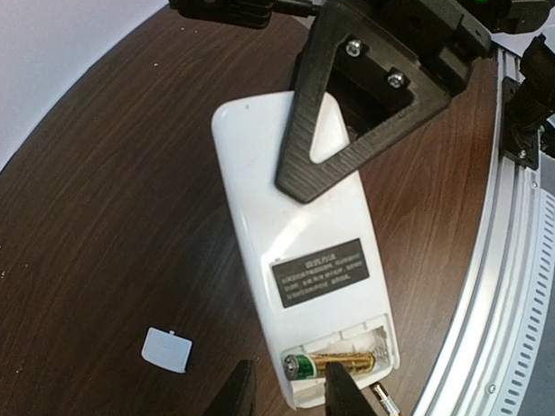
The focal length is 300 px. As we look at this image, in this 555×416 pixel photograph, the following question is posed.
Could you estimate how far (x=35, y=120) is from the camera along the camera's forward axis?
44.3cm

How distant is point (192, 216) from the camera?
0.33 metres

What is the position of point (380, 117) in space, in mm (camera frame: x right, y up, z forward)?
(47, 42, 130)

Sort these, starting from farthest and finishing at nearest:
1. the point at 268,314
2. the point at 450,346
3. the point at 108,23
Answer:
the point at 108,23 > the point at 450,346 > the point at 268,314

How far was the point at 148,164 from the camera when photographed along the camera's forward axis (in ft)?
1.20

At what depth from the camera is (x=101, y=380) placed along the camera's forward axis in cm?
25.4

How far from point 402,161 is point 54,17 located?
646 mm

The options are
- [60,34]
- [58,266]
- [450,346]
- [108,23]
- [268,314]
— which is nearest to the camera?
[268,314]

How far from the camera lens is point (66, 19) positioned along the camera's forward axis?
0.41 metres

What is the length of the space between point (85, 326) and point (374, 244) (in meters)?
0.33

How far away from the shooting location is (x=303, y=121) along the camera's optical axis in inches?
4.25

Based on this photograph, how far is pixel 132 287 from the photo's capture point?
0.976 feet

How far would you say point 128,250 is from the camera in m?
0.32

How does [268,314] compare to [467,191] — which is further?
[467,191]

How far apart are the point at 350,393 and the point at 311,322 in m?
0.04

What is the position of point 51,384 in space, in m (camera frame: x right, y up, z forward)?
(-0.270, -0.206, 0.249)

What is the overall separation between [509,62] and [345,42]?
58.5 centimetres

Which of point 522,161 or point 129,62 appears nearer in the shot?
point 522,161

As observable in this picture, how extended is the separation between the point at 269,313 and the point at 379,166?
28.1 cm

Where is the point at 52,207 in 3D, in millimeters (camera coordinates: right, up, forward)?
(-318, 4, 351)

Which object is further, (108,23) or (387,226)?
(108,23)

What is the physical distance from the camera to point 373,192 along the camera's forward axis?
329 millimetres

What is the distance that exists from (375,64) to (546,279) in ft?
1.18
